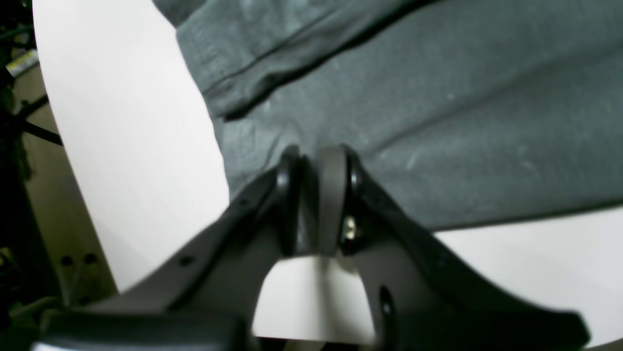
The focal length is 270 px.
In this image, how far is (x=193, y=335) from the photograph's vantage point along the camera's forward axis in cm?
3.8

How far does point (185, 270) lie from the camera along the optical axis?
2.32 inches

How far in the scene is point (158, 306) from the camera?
49 millimetres
